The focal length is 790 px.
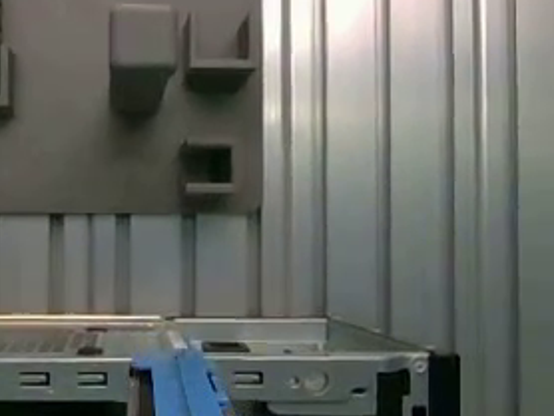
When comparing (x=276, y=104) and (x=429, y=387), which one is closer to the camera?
(x=429, y=387)

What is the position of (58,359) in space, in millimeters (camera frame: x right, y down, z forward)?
(-83, 58, 291)

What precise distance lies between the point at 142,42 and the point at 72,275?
18.2 centimetres

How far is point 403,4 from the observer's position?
512 millimetres

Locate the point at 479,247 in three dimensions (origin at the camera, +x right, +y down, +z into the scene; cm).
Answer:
(12.2, 2.5, 51.3)

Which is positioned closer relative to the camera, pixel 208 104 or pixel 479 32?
pixel 208 104

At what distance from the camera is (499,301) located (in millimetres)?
514

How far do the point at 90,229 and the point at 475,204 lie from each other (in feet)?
0.780

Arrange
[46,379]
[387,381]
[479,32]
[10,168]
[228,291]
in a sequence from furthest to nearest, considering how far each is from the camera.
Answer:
1. [479,32]
2. [228,291]
3. [10,168]
4. [387,381]
5. [46,379]

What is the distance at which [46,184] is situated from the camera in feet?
1.489

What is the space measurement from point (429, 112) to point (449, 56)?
0.037 meters

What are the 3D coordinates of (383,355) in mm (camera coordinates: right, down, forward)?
(41, 59, 323)

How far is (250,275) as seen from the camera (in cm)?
48.3

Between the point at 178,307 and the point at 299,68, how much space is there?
165mm

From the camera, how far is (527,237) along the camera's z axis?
0.520 metres

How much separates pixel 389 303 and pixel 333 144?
0.103 meters

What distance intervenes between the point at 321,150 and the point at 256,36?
3.46 inches

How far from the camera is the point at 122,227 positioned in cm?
46.8

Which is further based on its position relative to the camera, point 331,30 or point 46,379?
point 331,30

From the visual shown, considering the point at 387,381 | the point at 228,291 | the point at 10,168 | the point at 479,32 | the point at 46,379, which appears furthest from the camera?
the point at 479,32

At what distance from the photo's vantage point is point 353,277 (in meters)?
0.496

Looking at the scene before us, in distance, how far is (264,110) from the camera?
490 mm

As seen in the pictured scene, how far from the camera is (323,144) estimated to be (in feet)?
1.637
